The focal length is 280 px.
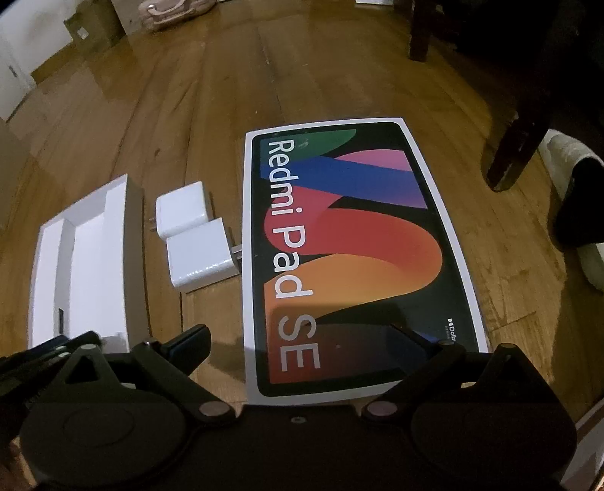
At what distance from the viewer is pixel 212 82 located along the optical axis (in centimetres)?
43.4

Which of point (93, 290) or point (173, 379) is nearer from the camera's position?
point (173, 379)

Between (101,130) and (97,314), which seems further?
(101,130)

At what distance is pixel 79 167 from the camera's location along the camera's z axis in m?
0.377

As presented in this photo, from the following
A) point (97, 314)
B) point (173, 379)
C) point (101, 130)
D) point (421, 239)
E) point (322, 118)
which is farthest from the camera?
point (101, 130)

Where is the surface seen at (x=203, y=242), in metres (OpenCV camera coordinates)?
(-0.086, -0.003, 0.241)

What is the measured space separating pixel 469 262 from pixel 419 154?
4.44 inches

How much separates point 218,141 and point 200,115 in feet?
0.275

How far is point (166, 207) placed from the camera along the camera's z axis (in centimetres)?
26.3

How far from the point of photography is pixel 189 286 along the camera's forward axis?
23.5 centimetres

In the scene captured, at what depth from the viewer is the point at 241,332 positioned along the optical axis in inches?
8.90

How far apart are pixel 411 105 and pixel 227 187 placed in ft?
0.918

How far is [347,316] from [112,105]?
639 mm

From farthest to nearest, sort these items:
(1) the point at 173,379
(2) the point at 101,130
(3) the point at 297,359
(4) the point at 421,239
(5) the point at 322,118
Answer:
(2) the point at 101,130 > (5) the point at 322,118 > (4) the point at 421,239 > (3) the point at 297,359 > (1) the point at 173,379

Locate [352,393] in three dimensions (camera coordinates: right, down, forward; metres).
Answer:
(0.032, 0.093, 0.161)

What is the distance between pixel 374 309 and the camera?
0.186 meters

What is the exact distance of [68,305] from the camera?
0.247m

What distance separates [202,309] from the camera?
9.38 inches

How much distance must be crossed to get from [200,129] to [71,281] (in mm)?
269

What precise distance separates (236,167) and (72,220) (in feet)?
0.794

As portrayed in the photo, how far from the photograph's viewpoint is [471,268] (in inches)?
9.04

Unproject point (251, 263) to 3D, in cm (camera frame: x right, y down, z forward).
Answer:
(-3.8, 1.3, 21.1)
